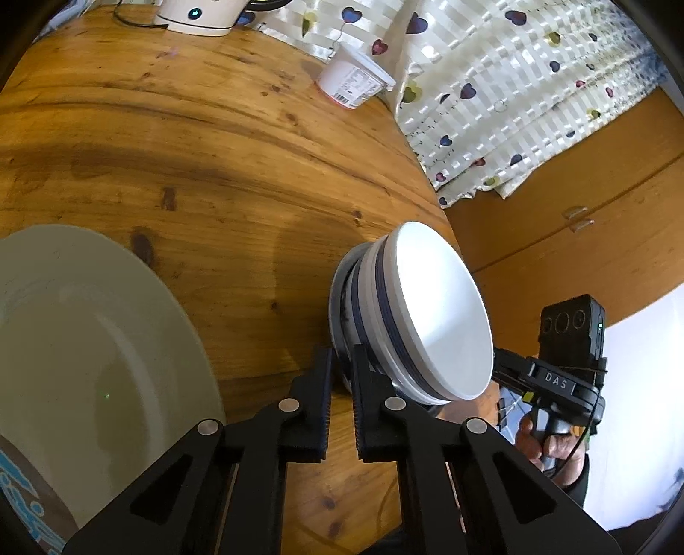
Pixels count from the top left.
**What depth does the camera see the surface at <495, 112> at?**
approx. 63.9 centimeters

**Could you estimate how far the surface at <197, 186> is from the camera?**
approx. 14.7 centimeters

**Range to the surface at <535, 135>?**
approx. 62.4 centimeters

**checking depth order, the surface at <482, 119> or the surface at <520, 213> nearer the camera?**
the surface at <482, 119>

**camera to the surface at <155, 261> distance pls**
approx. 11.6 centimeters

